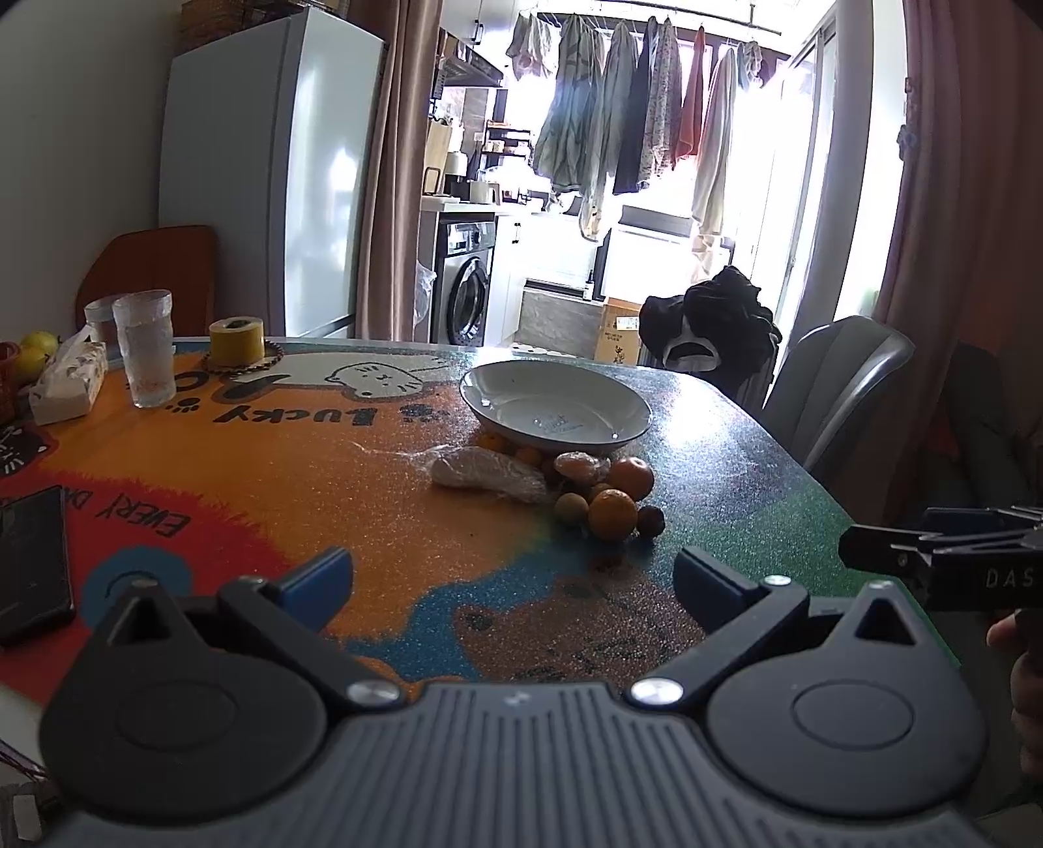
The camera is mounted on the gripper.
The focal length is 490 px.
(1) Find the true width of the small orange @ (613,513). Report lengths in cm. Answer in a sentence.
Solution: My estimate is 3.8 centimetres.
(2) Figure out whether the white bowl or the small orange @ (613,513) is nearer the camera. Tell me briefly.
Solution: the small orange
